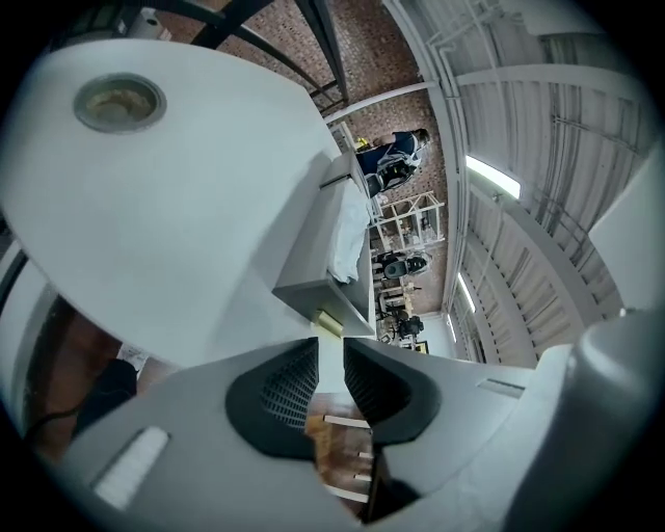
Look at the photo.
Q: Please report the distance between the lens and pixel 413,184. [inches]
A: Approximately 117.2 inches
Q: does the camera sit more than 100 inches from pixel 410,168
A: No
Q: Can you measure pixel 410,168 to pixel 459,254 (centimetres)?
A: Approximately 357.9 centimetres
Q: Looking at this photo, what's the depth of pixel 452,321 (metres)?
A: Approximately 4.686 metres
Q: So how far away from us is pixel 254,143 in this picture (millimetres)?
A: Approximately 143 millimetres
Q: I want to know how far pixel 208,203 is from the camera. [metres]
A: Approximately 0.094 metres
